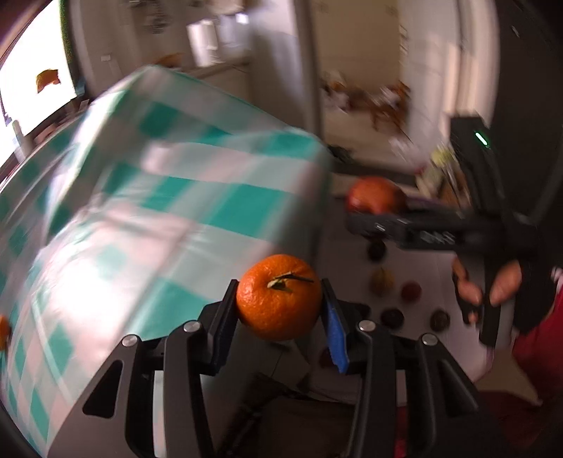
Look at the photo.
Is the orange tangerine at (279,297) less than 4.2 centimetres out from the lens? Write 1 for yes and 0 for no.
0
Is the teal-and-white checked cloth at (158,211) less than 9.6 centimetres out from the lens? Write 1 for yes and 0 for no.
0
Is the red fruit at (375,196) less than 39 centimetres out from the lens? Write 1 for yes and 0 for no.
1
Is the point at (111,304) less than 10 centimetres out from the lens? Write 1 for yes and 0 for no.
0
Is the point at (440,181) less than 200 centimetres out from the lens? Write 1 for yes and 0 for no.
1
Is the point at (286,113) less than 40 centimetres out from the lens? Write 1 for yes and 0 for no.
0
